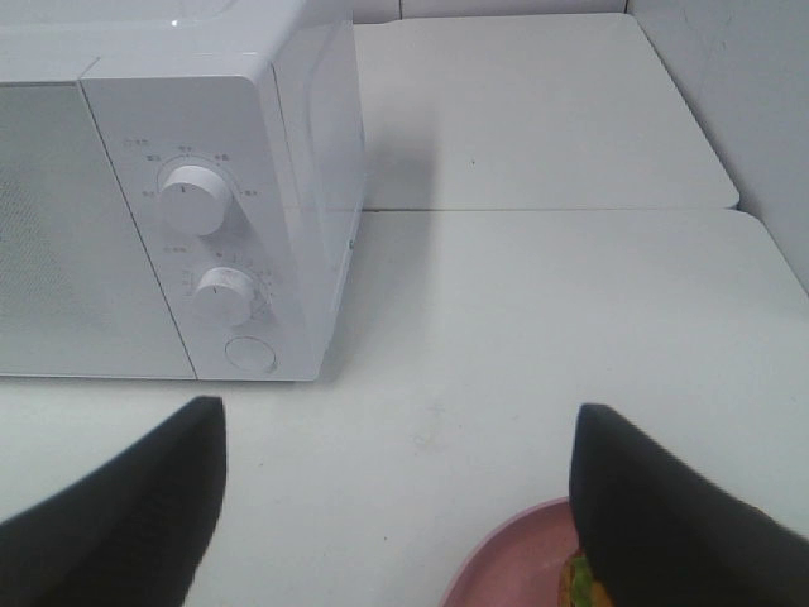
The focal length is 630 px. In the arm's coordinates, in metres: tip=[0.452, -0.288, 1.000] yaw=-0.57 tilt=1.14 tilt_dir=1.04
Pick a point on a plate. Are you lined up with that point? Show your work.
Plate: at (506, 562)
Where the gripper would land if lowered vertically: below the picture
Offset right in the picture: about 0.041 m
Offset up in the picture: about 0.076 m
Picture right, in the arm's axes = (cos(yaw), sin(yaw)) = (cos(-0.57), sin(-0.57)) = (0.842, -0.540)
Picture up, in the arm's axes = (-sin(yaw), cos(yaw)) = (0.540, 0.842)
Move = offset right * picture right + offset up * picture up = 0.041 * (0.842, -0.540) + 0.076 * (0.540, 0.842) = (0.076, 0.042) m
New position = tip + move = (0.452, -0.288) + (0.076, 0.042) = (0.528, -0.246) m
Length of the move = sqrt(0.076^2 + 0.042^2) = 0.087 m
Lined up (within 0.02 m)? 0.087 >= 0.02, so no
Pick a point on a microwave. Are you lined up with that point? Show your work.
Microwave: at (297, 190)
Where the gripper would land if lowered vertically: below the picture
Offset right in the picture: about -0.074 m
Offset up in the picture: about 0.259 m
Picture right, in the arm's axes = (cos(yaw), sin(yaw)) = (cos(-0.57), sin(-0.57)) = (0.842, -0.540)
Picture up, in the arm's axes = (-sin(yaw), cos(yaw)) = (0.540, 0.842)
Move = offset right * picture right + offset up * picture up = -0.074 * (0.842, -0.540) + 0.259 * (0.540, 0.842) = (0.078, 0.258) m
New position = tip + move = (0.452, -0.288) + (0.078, 0.258) = (0.530, -0.030) m
Length of the move = sqrt(0.078^2 + 0.258^2) = 0.270 m
Lined up (within 0.02 m)? 0.270 >= 0.02, so no
